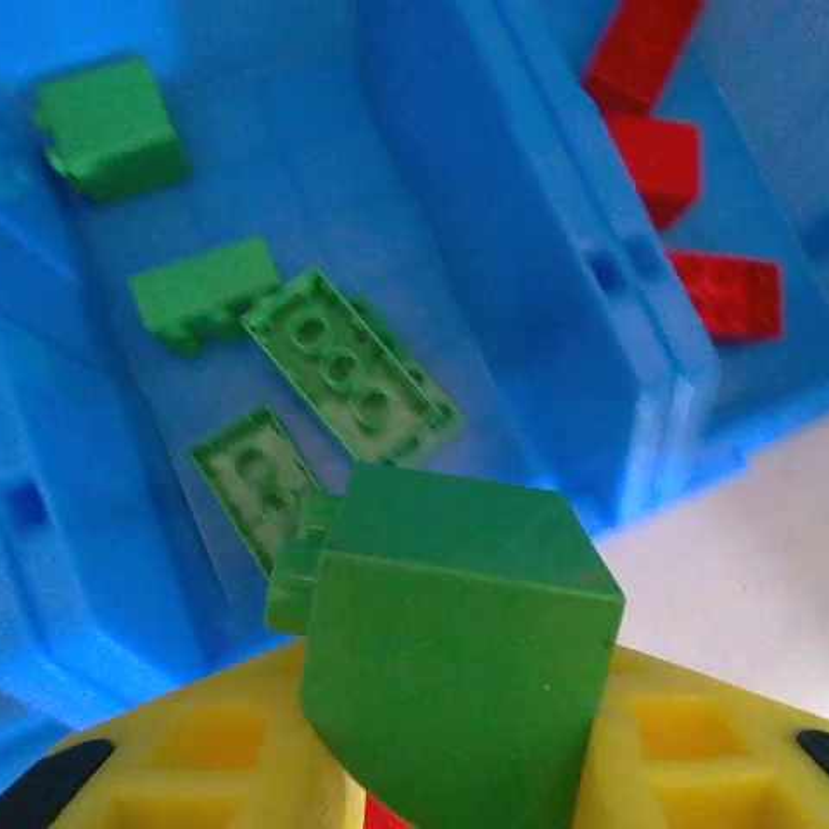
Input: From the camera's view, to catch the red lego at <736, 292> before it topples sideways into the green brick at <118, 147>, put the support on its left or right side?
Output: left
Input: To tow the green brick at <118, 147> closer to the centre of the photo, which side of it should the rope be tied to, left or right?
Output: right
